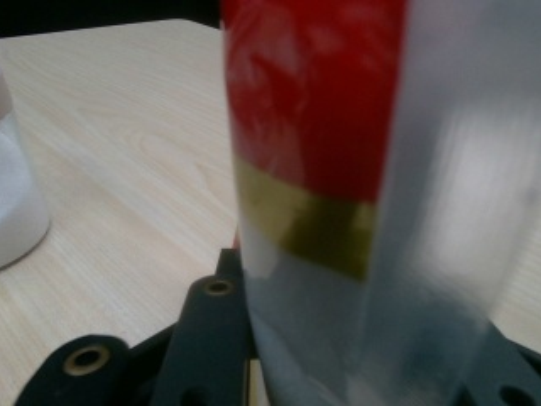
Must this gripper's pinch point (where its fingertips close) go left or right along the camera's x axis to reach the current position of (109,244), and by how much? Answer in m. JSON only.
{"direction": "left", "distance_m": 0.104}

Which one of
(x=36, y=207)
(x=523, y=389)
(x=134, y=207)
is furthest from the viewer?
(x=134, y=207)

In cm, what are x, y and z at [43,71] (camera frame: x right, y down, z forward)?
(-27.0, -15.6, 43.3)

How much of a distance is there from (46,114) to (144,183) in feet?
0.53

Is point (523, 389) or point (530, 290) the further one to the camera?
point (530, 290)

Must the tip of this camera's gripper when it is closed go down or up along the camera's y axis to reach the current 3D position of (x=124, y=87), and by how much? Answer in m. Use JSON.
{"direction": "up", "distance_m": 0.137}

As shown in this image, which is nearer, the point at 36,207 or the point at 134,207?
the point at 36,207

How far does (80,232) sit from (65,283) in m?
0.04

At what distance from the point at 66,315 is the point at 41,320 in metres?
0.01

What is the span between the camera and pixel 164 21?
666 mm

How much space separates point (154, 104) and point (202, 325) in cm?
35.7

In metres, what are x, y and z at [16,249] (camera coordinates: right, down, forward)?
(-0.136, 0.025, 0.196)

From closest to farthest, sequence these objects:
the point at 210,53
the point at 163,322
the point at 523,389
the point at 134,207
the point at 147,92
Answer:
the point at 523,389 < the point at 163,322 < the point at 134,207 < the point at 147,92 < the point at 210,53

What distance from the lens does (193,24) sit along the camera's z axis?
66.8 cm

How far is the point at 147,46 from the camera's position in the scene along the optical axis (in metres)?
0.54

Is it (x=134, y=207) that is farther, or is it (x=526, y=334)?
(x=134, y=207)

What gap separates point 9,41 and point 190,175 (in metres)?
0.44

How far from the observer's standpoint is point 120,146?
31.0cm

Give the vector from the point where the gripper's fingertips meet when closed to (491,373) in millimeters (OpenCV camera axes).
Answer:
(24, 19, -59)

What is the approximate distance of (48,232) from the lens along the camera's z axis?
0.22 meters

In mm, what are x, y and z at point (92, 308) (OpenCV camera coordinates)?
(-89, 53, 182)

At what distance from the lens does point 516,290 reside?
0.695 feet

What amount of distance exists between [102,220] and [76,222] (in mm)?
15

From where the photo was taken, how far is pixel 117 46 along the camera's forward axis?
0.53 meters

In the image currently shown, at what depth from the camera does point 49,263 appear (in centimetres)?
20.3

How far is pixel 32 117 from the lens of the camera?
0.34 meters

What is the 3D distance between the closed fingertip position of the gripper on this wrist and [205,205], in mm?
150
